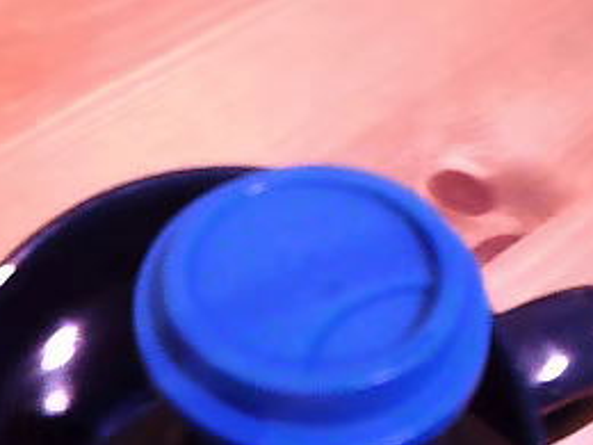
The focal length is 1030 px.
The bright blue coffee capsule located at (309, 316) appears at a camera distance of 9 centimetres.
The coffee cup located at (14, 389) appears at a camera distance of 15 centimetres.
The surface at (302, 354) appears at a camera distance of 9 centimetres.
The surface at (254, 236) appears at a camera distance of 10 centimetres.
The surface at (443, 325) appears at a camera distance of 9 centimetres.
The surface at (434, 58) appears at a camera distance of 27 centimetres.
